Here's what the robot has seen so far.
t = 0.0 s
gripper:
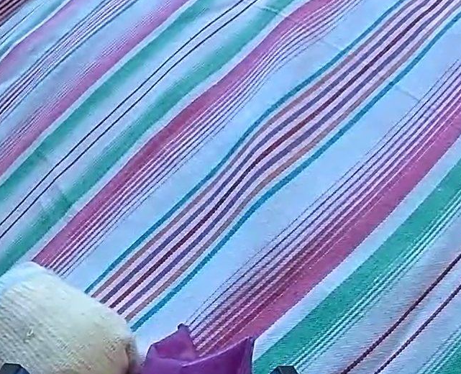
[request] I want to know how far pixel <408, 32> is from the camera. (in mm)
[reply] approx. 201 mm
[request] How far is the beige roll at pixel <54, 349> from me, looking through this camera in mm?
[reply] approx. 131 mm
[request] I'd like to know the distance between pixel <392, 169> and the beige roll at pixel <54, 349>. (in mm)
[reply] approx. 143 mm
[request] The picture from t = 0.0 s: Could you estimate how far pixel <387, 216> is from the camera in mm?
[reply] approx. 161 mm
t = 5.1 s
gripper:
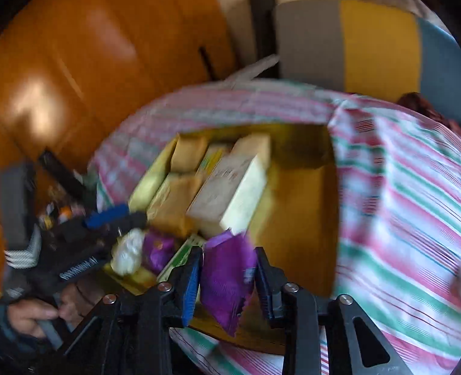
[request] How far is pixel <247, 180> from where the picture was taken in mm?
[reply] approx. 203 mm
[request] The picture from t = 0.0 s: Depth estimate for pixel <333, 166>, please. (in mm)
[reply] approx. 178 mm
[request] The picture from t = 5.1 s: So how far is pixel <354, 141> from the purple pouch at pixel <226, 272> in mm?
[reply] approx. 308 mm
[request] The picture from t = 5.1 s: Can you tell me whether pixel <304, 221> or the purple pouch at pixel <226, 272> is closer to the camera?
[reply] the purple pouch at pixel <226, 272>
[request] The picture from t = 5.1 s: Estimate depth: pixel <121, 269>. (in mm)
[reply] approx. 200 mm
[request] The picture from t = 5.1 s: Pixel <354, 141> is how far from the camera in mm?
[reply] approx. 267 mm
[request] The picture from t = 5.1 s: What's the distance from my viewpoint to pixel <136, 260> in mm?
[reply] approx. 214 mm
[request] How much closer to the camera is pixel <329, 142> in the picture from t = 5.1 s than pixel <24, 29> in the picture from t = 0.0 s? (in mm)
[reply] 85 mm
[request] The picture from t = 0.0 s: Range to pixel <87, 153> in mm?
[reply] approx. 228 mm
